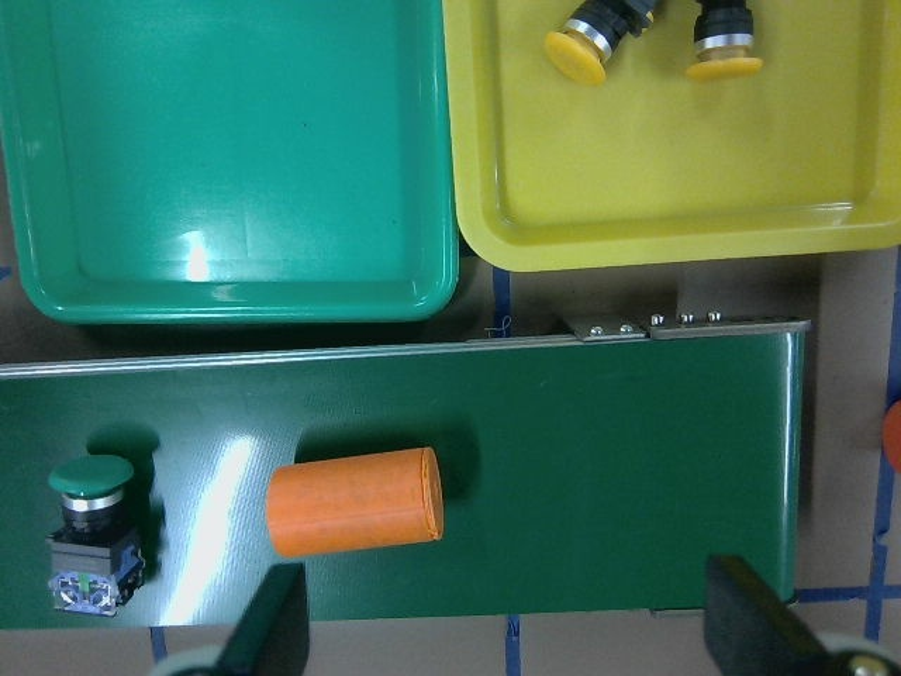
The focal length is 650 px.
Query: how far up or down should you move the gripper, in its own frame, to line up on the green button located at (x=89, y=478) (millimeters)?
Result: 31mm down
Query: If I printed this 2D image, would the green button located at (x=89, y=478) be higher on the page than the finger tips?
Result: yes
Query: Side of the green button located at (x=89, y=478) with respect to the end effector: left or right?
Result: left
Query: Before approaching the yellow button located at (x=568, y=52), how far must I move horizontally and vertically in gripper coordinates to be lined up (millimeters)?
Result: 45mm right, 187mm up
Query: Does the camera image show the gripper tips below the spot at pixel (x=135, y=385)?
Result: yes
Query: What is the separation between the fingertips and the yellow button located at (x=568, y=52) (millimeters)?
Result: 275mm
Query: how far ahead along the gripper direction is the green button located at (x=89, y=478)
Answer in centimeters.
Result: 17cm
